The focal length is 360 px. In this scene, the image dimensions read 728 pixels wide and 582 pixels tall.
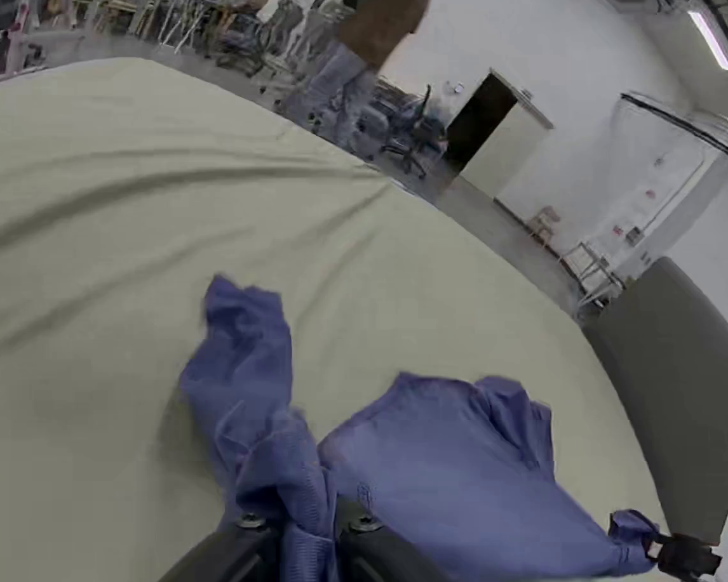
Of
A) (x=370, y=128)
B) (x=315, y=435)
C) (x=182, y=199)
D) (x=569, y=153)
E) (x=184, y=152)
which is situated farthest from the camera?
(x=569, y=153)

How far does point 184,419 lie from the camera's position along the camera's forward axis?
23.5 centimetres

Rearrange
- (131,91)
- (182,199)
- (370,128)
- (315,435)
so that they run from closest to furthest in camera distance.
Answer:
1. (315,435)
2. (182,199)
3. (131,91)
4. (370,128)

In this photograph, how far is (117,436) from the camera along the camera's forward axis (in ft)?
0.639

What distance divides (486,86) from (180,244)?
6.991m

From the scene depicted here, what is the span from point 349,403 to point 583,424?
2.155 feet

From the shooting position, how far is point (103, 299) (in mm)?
263

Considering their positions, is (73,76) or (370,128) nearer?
(73,76)

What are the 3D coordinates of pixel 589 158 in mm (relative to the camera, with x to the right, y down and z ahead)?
(4566, -2779, 6225)

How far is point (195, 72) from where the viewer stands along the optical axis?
2.947 metres

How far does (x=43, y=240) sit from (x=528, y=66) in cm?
736.8

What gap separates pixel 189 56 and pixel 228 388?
4650mm

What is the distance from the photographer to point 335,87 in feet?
9.491

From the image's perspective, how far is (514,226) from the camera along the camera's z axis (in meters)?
6.575

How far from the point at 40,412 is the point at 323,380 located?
0.255 meters

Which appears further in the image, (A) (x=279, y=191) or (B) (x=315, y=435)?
(A) (x=279, y=191)

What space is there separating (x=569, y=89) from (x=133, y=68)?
7336 millimetres

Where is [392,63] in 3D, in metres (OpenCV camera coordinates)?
(0.605, -3.976, 5.593)

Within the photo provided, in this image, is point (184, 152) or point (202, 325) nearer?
point (202, 325)

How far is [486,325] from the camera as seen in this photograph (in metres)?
0.704

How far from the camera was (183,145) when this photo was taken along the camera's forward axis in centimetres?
54.1

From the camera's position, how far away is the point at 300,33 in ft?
10.093

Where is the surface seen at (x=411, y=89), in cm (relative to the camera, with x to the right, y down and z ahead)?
(91.4, -359.1, 584.4)
